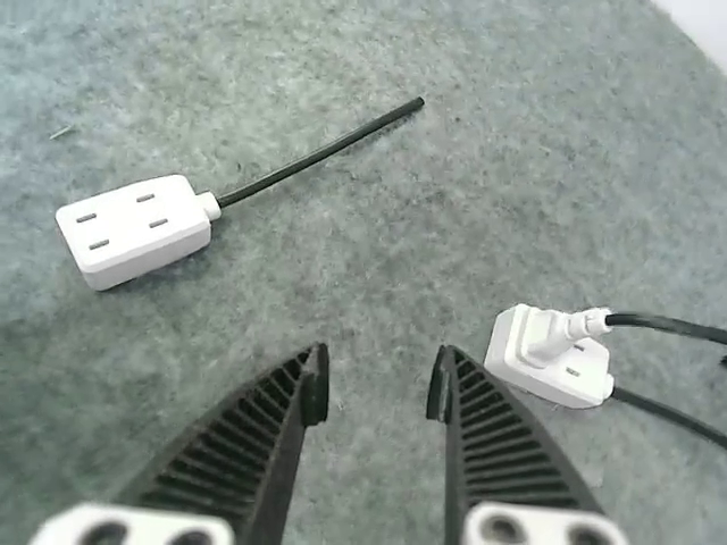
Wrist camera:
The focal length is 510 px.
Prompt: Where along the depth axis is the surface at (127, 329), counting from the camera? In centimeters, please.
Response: Approximately 19.8 centimeters.

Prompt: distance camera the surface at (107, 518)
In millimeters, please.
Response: It's about 70 millimeters away.

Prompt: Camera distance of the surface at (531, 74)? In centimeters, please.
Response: About 31.6 centimeters.

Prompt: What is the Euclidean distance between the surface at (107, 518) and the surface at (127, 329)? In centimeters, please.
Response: My estimate is 14.1 centimeters.

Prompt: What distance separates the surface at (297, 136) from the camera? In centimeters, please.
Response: About 25.3 centimeters.

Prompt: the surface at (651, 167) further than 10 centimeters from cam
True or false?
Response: True.

